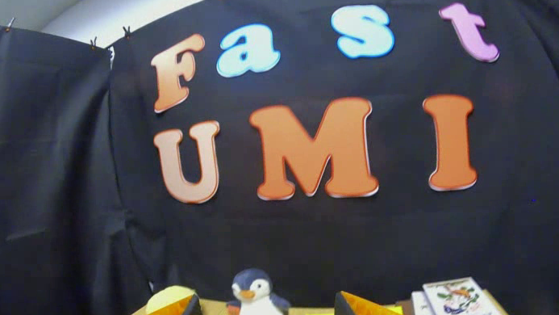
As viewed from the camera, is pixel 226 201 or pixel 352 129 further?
pixel 226 201

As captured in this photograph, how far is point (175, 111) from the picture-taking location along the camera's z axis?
935 mm

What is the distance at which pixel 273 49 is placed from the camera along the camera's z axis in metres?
0.794

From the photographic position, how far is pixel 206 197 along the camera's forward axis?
891mm

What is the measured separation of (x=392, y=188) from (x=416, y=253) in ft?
0.754

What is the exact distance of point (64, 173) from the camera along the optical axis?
81.5cm

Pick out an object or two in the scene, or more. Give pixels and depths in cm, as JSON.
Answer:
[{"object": "small penguin plush", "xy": [257, 305], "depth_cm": 55.1}]

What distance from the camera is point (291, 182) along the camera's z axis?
77.7 centimetres

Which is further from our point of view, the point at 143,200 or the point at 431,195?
the point at 143,200

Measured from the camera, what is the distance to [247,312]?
0.549 meters

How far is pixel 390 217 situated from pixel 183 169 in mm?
722

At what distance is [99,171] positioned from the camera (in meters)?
0.973

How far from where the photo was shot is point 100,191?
0.959 meters

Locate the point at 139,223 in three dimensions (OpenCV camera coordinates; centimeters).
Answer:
(-62.5, 32.0, 102.3)

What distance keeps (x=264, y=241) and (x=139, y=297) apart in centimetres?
75.7

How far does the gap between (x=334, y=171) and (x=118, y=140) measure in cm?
94.3

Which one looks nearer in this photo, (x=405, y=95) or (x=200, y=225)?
(x=405, y=95)

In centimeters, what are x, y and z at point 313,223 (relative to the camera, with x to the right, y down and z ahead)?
(10.2, 22.0, 75.3)
